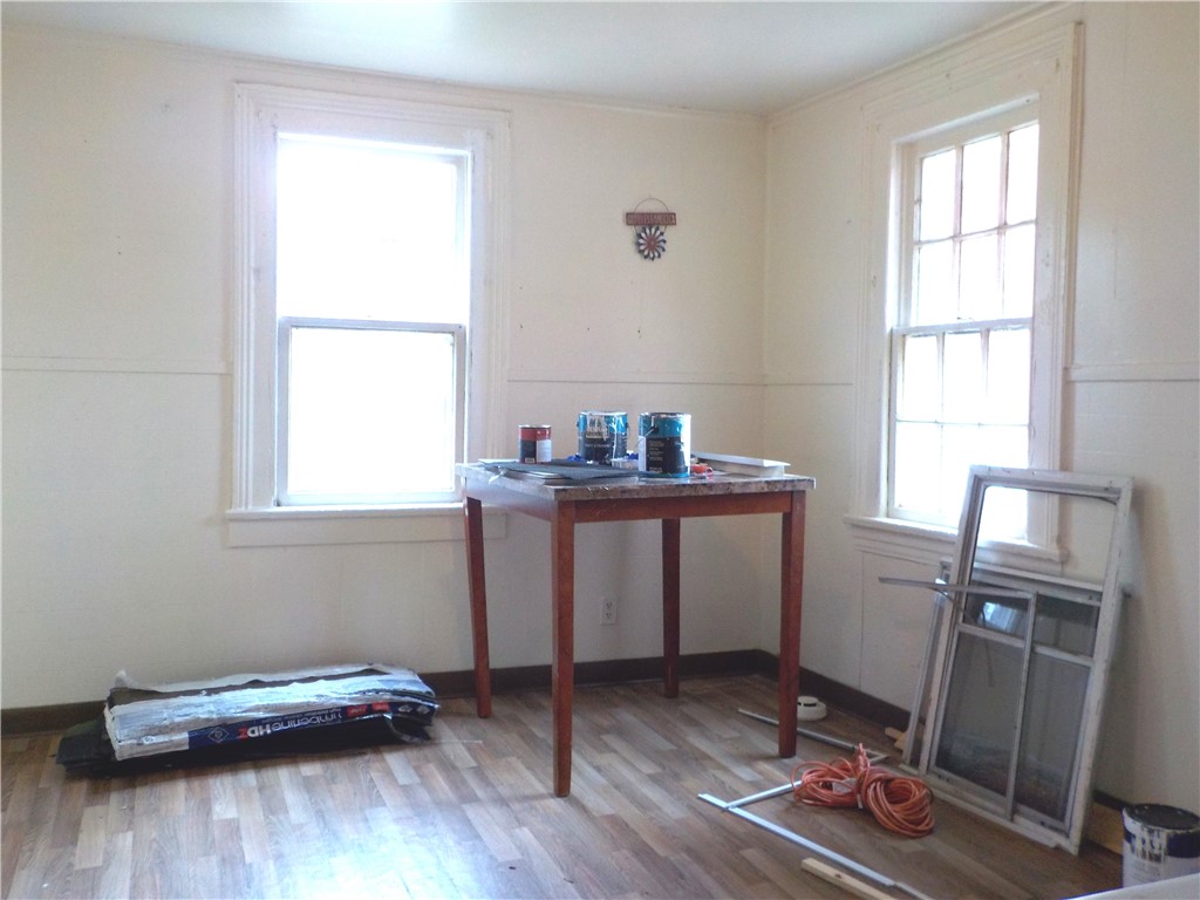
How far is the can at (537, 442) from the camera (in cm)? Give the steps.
Edges: (534, 425), (534, 463)
Actual size: about 12.9 cm
Apparent size = 463 - 425 = 38 px
Focal length: about 1040 px
Distance from the camera = focal length * actual size / apparent size = 1040 * 12.9 / 38 = 353.1 cm
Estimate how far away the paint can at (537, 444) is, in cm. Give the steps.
Edges: (534, 425), (534, 463)
Actual size: about 12.9 cm
Apparent size = 463 - 425 = 38 px
Distance from the camera = focal length * actual size / apparent size = 1040 * 12.9 / 38 = 353.1 cm
